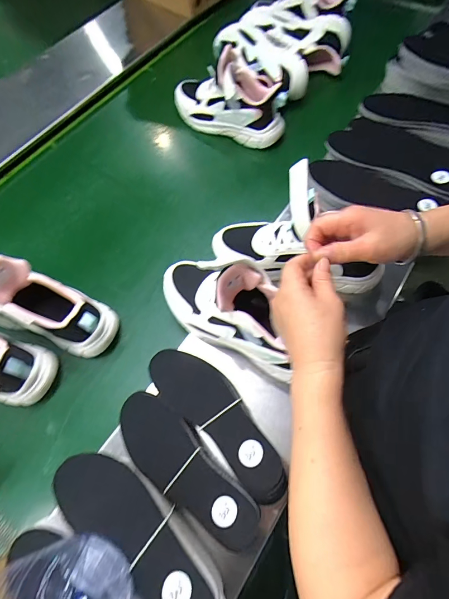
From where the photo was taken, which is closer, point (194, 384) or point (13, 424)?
point (194, 384)

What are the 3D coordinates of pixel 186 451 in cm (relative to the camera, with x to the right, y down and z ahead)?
(-4.6, 18.4, 39.8)

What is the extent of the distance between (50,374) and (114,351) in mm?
97

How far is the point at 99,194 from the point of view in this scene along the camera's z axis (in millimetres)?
673

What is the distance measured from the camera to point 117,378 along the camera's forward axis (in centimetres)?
50.7

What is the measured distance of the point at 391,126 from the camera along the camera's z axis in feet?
2.239

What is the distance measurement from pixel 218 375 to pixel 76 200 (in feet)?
1.604

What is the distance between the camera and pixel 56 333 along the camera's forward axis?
0.487 meters

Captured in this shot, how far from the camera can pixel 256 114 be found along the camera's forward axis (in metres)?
0.676

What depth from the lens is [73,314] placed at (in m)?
0.452

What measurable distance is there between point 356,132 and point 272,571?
0.797m

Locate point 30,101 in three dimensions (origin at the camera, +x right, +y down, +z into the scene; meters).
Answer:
(-0.580, -0.590, 0.982)

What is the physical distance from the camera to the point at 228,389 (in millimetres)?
429

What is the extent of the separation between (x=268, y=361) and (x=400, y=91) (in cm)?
66.9

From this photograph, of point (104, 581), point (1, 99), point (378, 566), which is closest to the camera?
point (378, 566)

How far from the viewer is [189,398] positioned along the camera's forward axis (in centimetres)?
42.4

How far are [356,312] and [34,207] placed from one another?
0.670 meters

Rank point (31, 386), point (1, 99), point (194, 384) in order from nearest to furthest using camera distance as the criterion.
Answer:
point (194, 384) → point (31, 386) → point (1, 99)

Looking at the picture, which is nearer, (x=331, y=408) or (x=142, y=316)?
(x=331, y=408)

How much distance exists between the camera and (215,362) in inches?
19.71

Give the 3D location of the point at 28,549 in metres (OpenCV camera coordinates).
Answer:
(-0.193, 0.246, 0.324)

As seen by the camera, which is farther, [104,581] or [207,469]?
[207,469]

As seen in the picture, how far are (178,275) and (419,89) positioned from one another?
2.174ft
